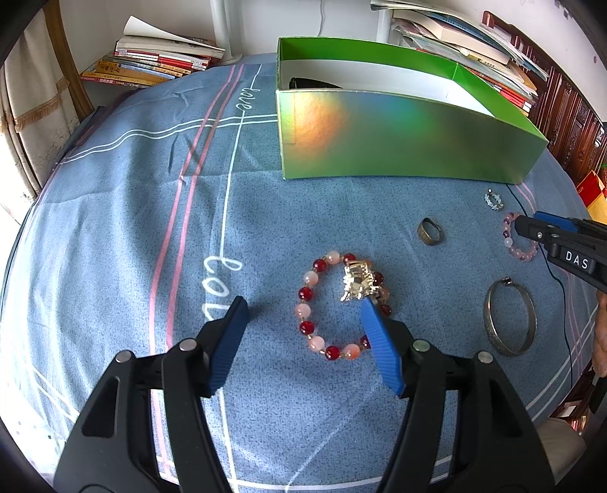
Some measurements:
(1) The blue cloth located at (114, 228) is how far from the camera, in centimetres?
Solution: In this image, the depth of the blue cloth located at (114, 228) is roughly 15.4 cm.
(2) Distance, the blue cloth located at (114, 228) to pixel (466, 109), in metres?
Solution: From the blue cloth located at (114, 228) to pixel (466, 109) it is 0.294 m.
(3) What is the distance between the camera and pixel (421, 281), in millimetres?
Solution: In this image, the depth of pixel (421, 281) is roughly 133 mm.
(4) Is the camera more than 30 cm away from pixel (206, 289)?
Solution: Nope.
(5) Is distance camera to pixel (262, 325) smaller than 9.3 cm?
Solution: Nope.
